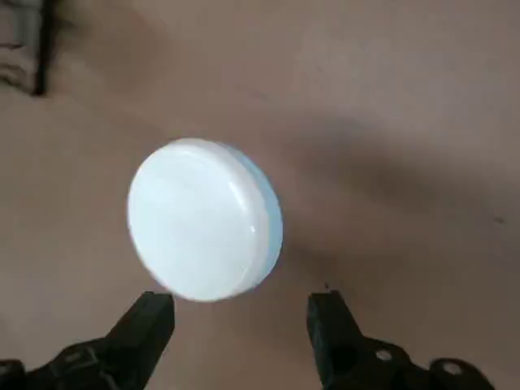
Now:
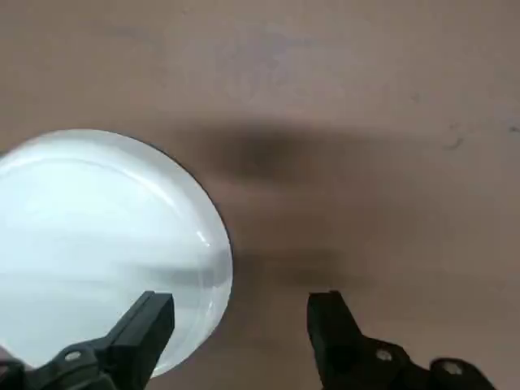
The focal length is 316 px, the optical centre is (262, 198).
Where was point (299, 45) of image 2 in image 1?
[359, 127]
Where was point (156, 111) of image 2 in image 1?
[263, 142]
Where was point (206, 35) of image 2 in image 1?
[305, 107]
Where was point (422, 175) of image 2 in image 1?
[421, 230]
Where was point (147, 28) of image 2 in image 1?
[272, 95]
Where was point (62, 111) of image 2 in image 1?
[211, 128]
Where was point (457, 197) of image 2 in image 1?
[443, 253]
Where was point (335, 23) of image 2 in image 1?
[386, 119]
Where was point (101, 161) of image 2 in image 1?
[225, 165]
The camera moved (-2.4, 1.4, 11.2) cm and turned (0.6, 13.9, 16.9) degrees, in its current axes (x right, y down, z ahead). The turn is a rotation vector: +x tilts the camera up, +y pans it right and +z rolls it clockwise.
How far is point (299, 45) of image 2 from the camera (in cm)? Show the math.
Match in image 1: (359, 127)
Lens distortion: small
Without the rotation = (359, 127) rotated by (-0.6, -13.9, -16.9) degrees = (257, 120)
Parallax in y = 120 - 45 = 75 px
Pixels from centre = 120 - 198 = -78 px
Depth = (focal length × move down - pixels from centre × move ahead) / parallax = (316 × 1.4 - (-78) × 11.2) / 75 = (442.4 - (-873.6)) / 75 = 1316 / 75 = 17.5 cm
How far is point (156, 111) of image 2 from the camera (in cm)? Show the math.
Match in image 1: (263, 142)
Lens distortion: small
Without the rotation = (263, 142) rotated by (-0.6, -13.9, -16.9) degrees = (169, 157)
Parallax in y = 157 - 111 = 46 px
Pixels from centre = 157 - 198 = -41 px
Depth = (focal length × move down - pixels from centre × move ahead) / parallax = (316 × 1.4 - (-41) × 11.2) / 46 = (442.4 - (-459.2)) / 46 = 901.6 / 46 = 19.6 cm
